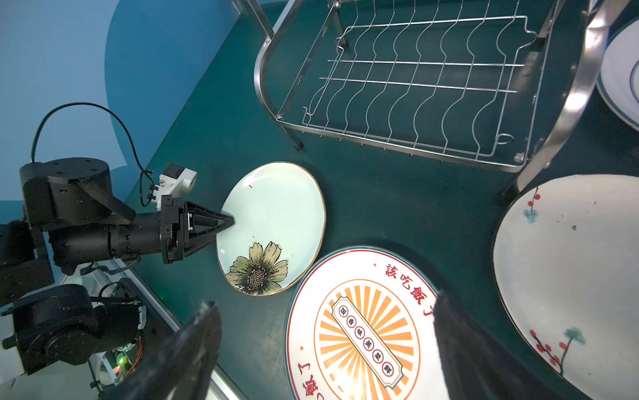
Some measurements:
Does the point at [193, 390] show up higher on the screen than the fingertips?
no
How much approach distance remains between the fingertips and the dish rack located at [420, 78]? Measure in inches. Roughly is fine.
13
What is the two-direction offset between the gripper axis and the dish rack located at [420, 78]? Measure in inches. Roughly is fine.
right: 6, then up: 3
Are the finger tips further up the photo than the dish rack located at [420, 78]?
no
